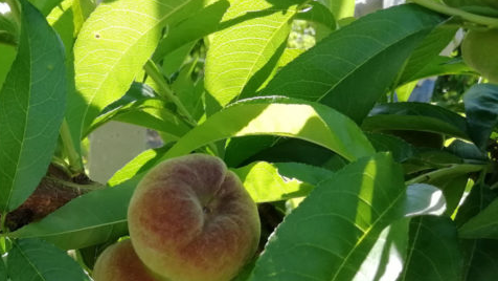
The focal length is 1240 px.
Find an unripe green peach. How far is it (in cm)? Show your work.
Pixel: (194, 221)
Opposite edges: (152, 169), (235, 274)
Size in the image = sqrt((235 - 152)**2 + (274 - 169)**2) = 134 px
Physical size ~ 5.2 cm
Distance from the camera = focal length * physical size / size in the image = 1240 * 5.2 / 134 = 48.1 cm
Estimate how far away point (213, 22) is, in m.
0.579
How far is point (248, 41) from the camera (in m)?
0.566
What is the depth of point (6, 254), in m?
0.512
